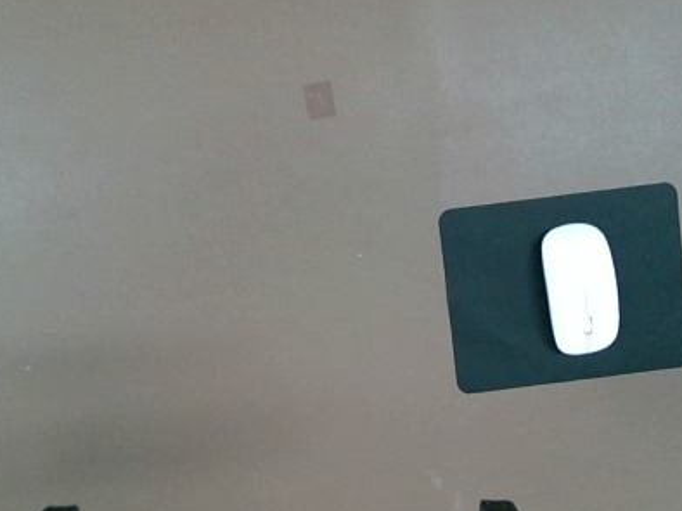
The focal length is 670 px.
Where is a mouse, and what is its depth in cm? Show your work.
Pixel: (580, 272)
Edges: (572, 223), (591, 352)
Apparent span = sqrt((591 - 572)^2 + (352 - 223)^2) = 130 px
Actual span ≈ 11.1 cm
Distance = focal length * actual span / apparent span = 670 * 11.1 / 130 = 57.2 cm
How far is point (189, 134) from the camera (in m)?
0.573
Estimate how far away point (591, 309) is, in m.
0.565
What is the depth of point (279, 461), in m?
0.595
